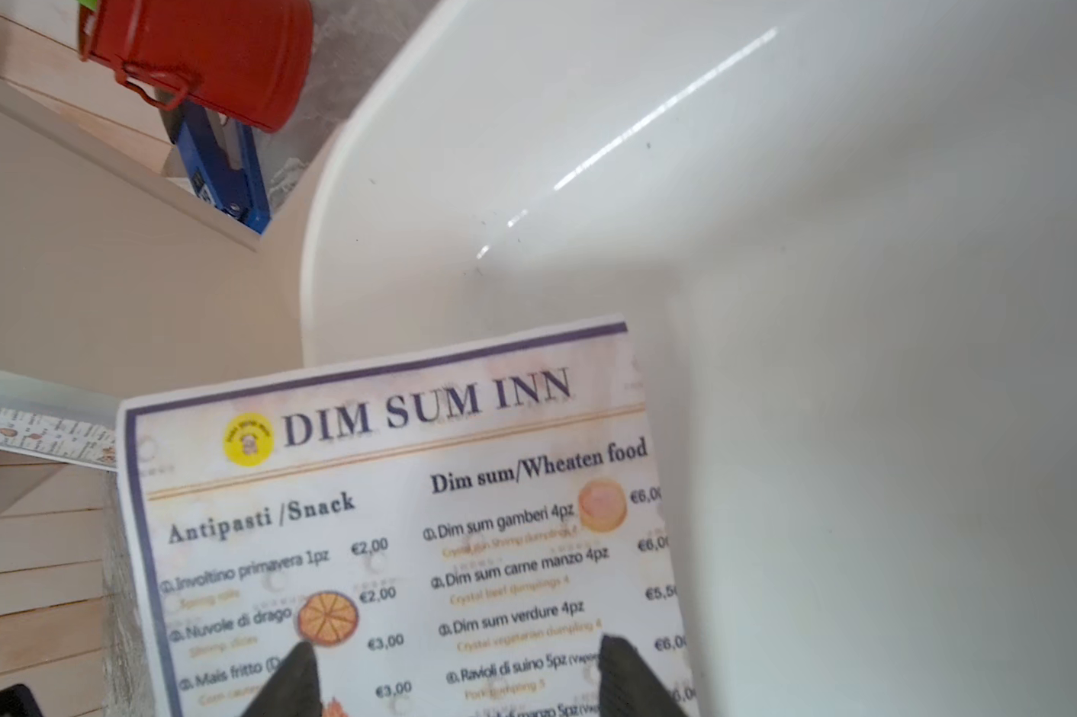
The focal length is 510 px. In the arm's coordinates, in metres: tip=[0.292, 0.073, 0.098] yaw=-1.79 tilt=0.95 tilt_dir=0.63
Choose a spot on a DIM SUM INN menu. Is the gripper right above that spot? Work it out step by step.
DIM SUM INN menu: at (409, 513)
Where the gripper would land: (647, 593)
Gap right in the image ≈ -0.049 m
Gap up in the image ≈ 0.019 m
Image right, in the arm's axes = (cos(yaw), sin(yaw)) = (cos(-1.79), sin(-1.79)) = (-0.217, -0.976)
Image up, in the arm's axes = (-sin(yaw), cos(yaw)) = (0.976, -0.217)
Move = gap right · image right + gap up · image up = -0.049 · (-0.217, -0.976) + 0.019 · (0.976, -0.217) = (0.029, 0.044) m
Target = tip + move = (0.292, 0.073) + (0.029, 0.044) = (0.321, 0.117) m
Length of the move = √(0.029² + 0.044²) = 0.053 m
Lined up (within 0.02 m)? 0.053 ≥ 0.02, so no
